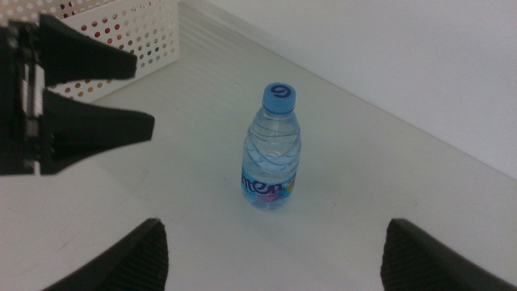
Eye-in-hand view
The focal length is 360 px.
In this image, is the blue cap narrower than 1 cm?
No.
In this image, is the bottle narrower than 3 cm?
No.
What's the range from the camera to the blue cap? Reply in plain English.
The estimated depth of the blue cap from the camera is 33.0 cm.
